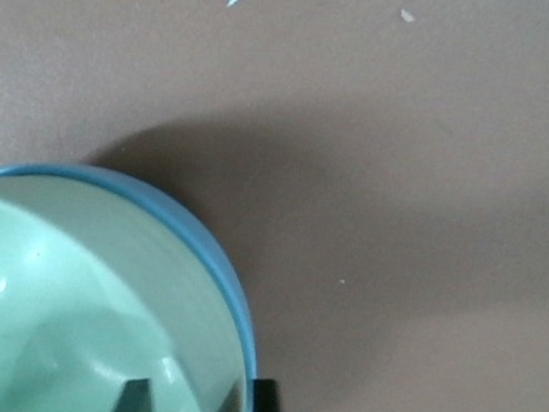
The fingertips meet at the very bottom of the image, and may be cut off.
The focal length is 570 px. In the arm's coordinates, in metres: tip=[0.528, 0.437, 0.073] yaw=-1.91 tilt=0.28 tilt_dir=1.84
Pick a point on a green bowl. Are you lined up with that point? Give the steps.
Green bowl: pixel (34, 292)
Going straight down, the gripper lands at: (248, 305)
Offset right in the image ~ -0.075 m
Offset up in the image ~ 0.012 m
Image right, in the arm's axes = (cos(yaw), sin(yaw)) = (cos(-1.91), sin(-1.91)) = (-0.333, -0.943)
Image up, in the arm's axes = (-sin(yaw), cos(yaw)) = (0.943, -0.333)
Move = offset right * image right + offset up * image up = -0.075 * (-0.333, -0.943) + 0.012 * (0.943, -0.333) = (0.036, 0.067) m
New position = tip + move = (0.528, 0.437) + (0.036, 0.067) = (0.564, 0.504) m
Length of the move = sqrt(0.036**2 + 0.067**2) = 0.076 m
Lined up (within 0.02 m)? 0.076 >= 0.02, so no
